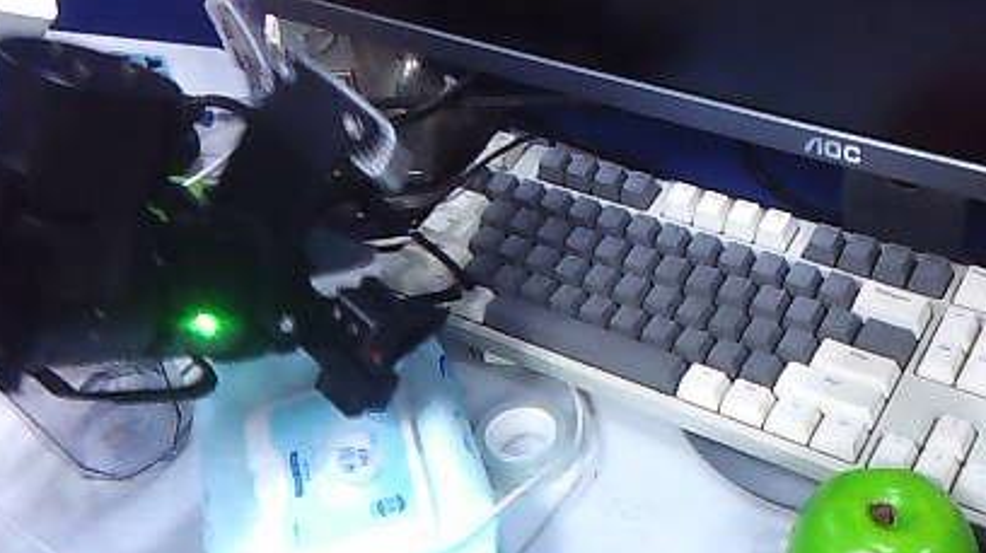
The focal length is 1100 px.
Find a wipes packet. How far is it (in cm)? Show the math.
Location: (358, 515)
Opposite edges: (205, 551), (491, 521)
Size in pixels = sqrt((491 - 205)^2 + (551 - 521)^2) = 288 px
Real size ≈ 12.8 cm
Distance = focal length * real size / size in pixels = 1100 * 12.8 / 288 = 48.9 cm
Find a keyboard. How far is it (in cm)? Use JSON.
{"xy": [825, 351], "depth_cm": 53.4}
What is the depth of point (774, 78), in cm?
41.7
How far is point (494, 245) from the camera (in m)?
0.608
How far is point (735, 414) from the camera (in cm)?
52.3
